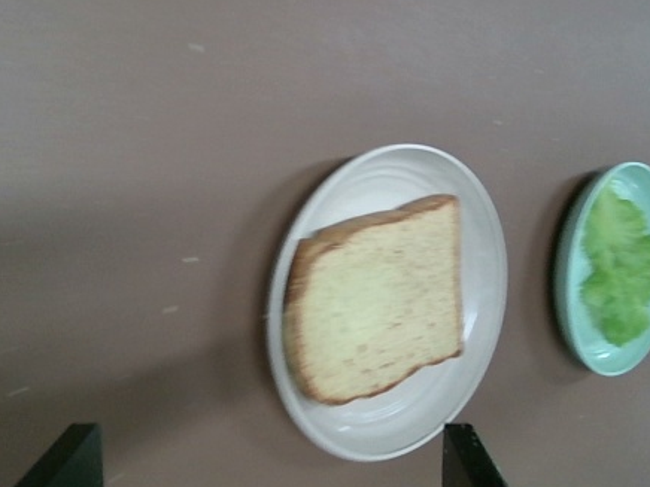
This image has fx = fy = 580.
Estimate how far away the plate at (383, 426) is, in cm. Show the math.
Physical size: about 19.9 cm
Edges: (355, 459), (418, 145)
Size in pixels = sqrt((418 - 355)^2 + (459 - 145)^2) = 320 px
Depth = focal length * physical size / size in pixels = 580 * 19.9 / 320 = 36.1 cm
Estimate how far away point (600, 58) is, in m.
0.53
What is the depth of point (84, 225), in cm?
27.1
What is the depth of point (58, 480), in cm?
12.4
